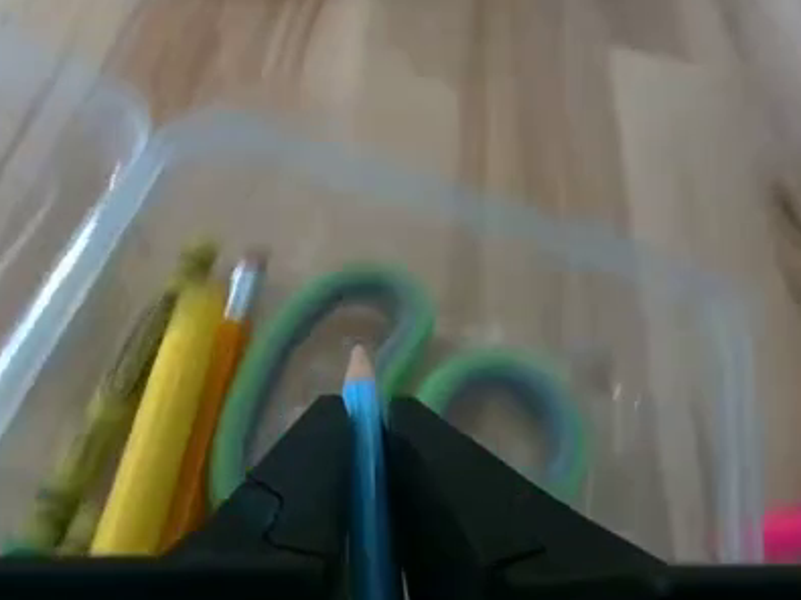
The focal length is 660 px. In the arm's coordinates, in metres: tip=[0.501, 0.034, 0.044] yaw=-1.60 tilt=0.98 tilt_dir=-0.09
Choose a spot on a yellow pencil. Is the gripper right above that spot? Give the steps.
Yellow pencil: at (159, 453)
Where the gripper would land: (345, 511)
Error right in the picture: about -0.038 m
Error up in the picture: about 0.005 m
Picture right, in the arm's axes = (cos(yaw), sin(yaw)) = (cos(-1.60), sin(-1.60)) = (-0.029, -1.000)
Picture up, in the arm's axes = (-sin(yaw), cos(yaw)) = (1.000, -0.029)
Move = error right * picture right + error up * picture up = -0.038 * (-0.029, -1.000) + 0.005 * (1.000, -0.029) = (0.006, 0.038) m
New position = tip + move = (0.501, 0.034) + (0.006, 0.038) = (0.507, 0.072) m
Length of the move = sqrt(0.006^2 + 0.038^2) = 0.038 m
Lined up (within 0.02 m)? 0.038 >= 0.02, so no
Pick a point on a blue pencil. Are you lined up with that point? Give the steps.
Blue pencil: at (359, 404)
Where the gripper would land: (345, 511)
Error right in the picture: about -0.003 m
Error up in the picture: about 0.001 m
Picture right, in the arm's axes = (cos(yaw), sin(yaw)) = (cos(-1.60), sin(-1.60)) = (-0.029, -1.000)
Picture up, in the arm's axes = (-sin(yaw), cos(yaw)) = (1.000, -0.029)
Move = error right * picture right + error up * picture up = -0.003 * (-0.029, -1.000) + 0.001 * (1.000, -0.029) = (0.001, 0.003) m
New position = tip + move = (0.501, 0.034) + (0.001, 0.003) = (0.502, 0.037) m
Length of the move = sqrt(0.001^2 + 0.003^2) = 0.003 m
Lined up (within 0.02 m)? 0.003 < 0.02, so yes
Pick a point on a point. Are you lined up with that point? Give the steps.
Point: at (368, 485)
Where the gripper would land: (345, 511)
Error right in the picture: about -0.004 m
Error up in the picture: about -0.014 m (as if seen from straight overhead; perspective puts the point's pixel above the landing spot)
Picture right, in the arm's axes = (cos(yaw), sin(yaw)) = (cos(-1.60), sin(-1.60)) = (-0.029, -1.000)
Picture up, in the arm's axes = (-sin(yaw), cos(yaw)) = (1.000, -0.029)
Move = error right * picture right + error up * picture up = -0.004 * (-0.029, -1.000) + (-0.014) * (1.000, -0.029) = (-0.014, 0.004) m
New position = tip + move = (0.501, 0.034) + (-0.014, 0.004) = (0.487, 0.038) m
Length of the move = sqrt((-0.014)^2 + 0.004^2) = 0.015 m
Lined up (within 0.02 m)? 0.015 < 0.02, so yes
